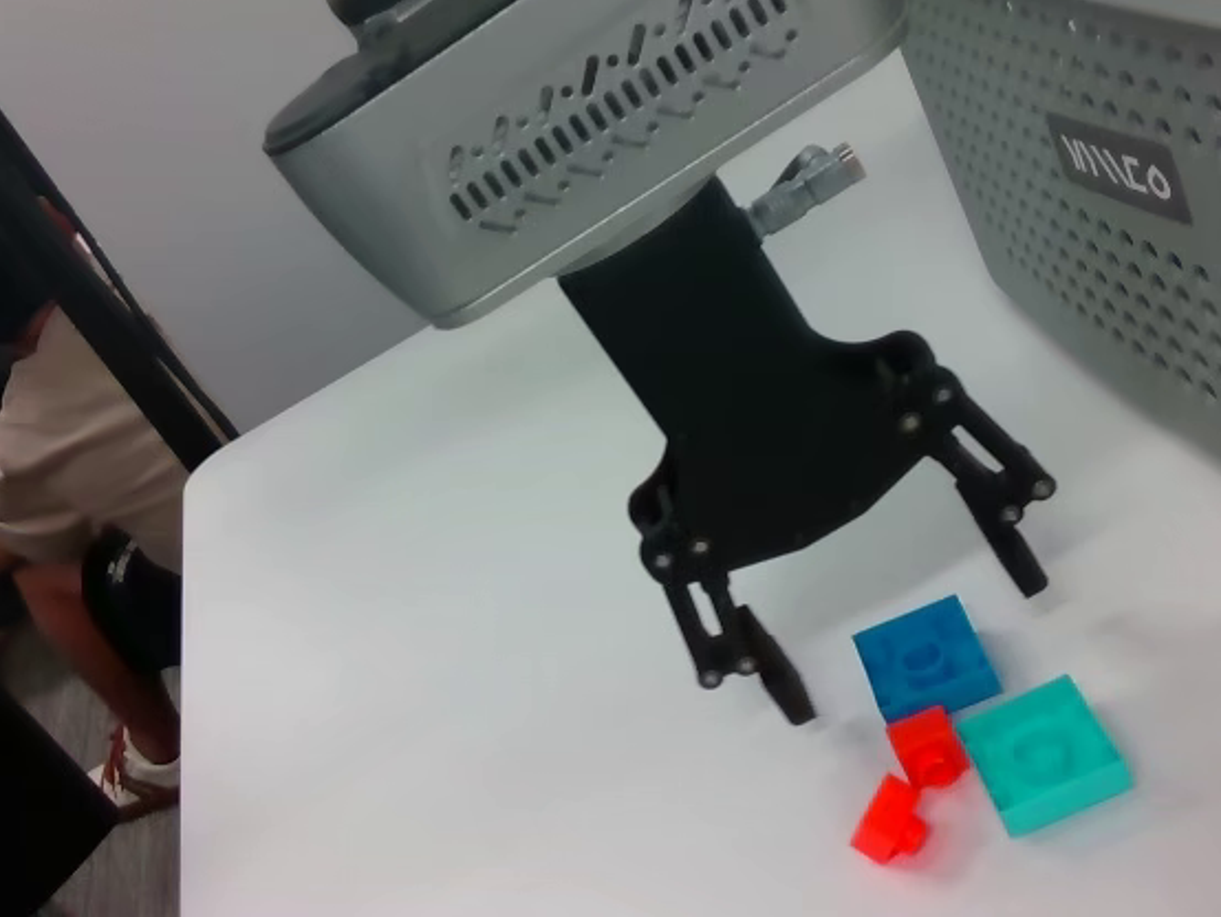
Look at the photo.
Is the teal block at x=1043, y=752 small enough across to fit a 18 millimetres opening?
No.
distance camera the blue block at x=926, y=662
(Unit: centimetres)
About 36.5 centimetres.
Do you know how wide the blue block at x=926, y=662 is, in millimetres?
About 31 millimetres.
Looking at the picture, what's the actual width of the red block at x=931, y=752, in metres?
About 0.015 metres.
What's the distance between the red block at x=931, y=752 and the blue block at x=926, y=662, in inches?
About 1.3 inches.
